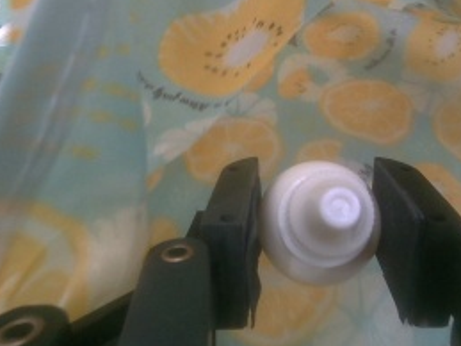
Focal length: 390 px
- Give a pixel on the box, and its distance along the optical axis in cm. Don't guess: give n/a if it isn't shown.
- n/a
